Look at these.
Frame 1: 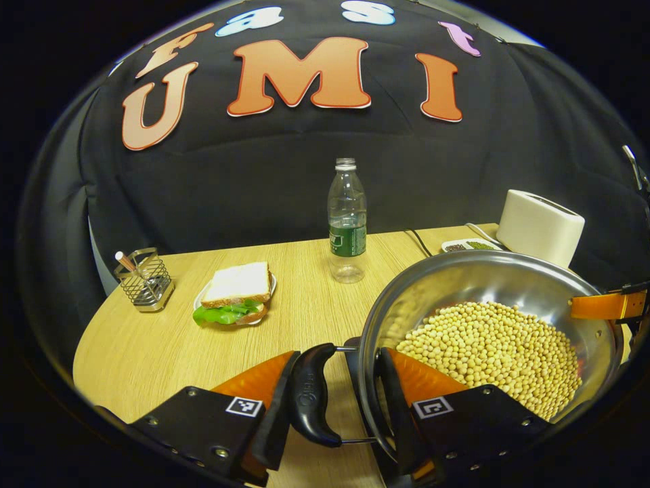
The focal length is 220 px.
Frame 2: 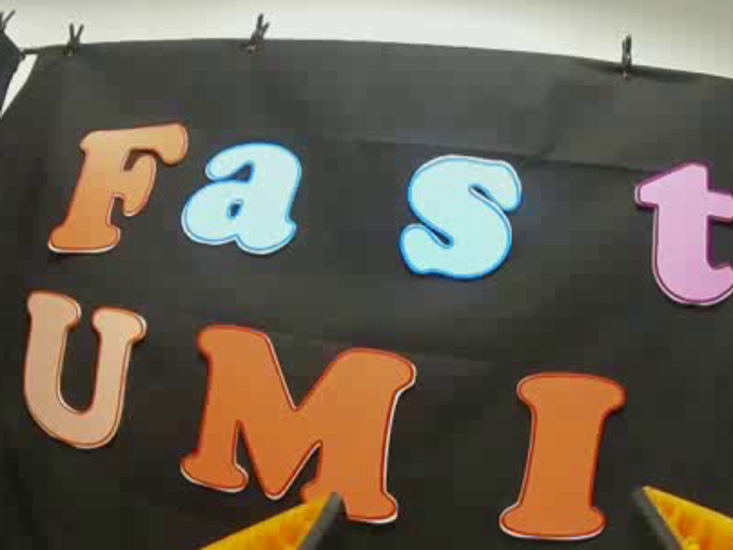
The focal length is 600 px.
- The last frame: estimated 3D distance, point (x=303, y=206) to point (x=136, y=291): 12.3 inches
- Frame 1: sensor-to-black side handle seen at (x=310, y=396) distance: 3.1 inches
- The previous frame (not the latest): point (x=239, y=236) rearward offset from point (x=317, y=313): 11.7 inches
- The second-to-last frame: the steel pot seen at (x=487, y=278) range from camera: 7.2 inches
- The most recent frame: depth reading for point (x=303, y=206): 34.6 inches
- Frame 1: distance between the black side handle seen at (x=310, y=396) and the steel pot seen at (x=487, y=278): 8.4 inches
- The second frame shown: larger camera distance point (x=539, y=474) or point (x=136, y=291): point (x=136, y=291)
